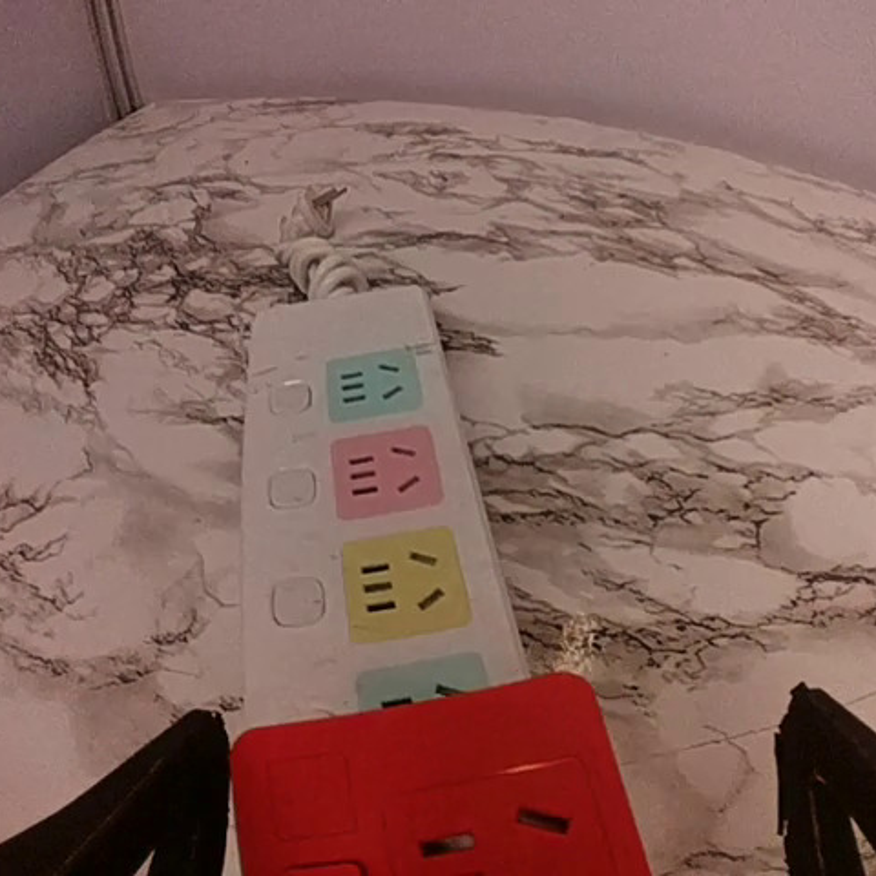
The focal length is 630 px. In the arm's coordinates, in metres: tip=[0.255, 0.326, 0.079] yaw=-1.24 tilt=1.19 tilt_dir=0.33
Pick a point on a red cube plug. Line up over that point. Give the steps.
Red cube plug: at (431, 794)
Where the gripper would land: (495, 752)
Gap right in the image ≈ -0.010 m
Gap up in the image ≈ -0.008 m
Image right, in the arm's axes = (cos(yaw), sin(yaw)) = (cos(-1.24), sin(-1.24)) = (0.325, -0.946)
Image up, in the arm's axes = (-sin(yaw), cos(yaw)) = (0.946, 0.325)
Move = gap right · image right + gap up · image up = -0.010 · (0.325, -0.946) + (-0.008) · (0.946, 0.325) = (-0.011, 0.007) m
New position = tip + move = (0.255, 0.326) + (-0.011, 0.007) = (0.244, 0.333) m
Length of the move = √((-0.011)² + 0.007²) = 0.013 m
Lined up before the move (within 0.02 m)? 0.013 < 0.02, so yes
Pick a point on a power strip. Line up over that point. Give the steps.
Power strip: at (367, 530)
Where the gripper would land: (495, 752)
Gap right in the image ≈ -0.037 m
Gap up in the image ≈ 0.079 m
Image right, in the arm's axes = (cos(yaw), sin(yaw)) = (cos(-1.24), sin(-1.24)) = (0.325, -0.946)
Image up, in the arm's axes = (-sin(yaw), cos(yaw)) = (0.946, 0.325)
Move = gap right · image right + gap up · image up = -0.037 · (0.325, -0.946) + 0.079 · (0.946, 0.325) = (0.063, 0.061) m
New position = tip + move = (0.255, 0.326) + (0.063, 0.061) = (0.318, 0.387) m
Length of the move = √(0.063² + 0.061²) = 0.088 m
Lined up before the move (within 0.02 m)? 0.088 ≥ 0.02, so no
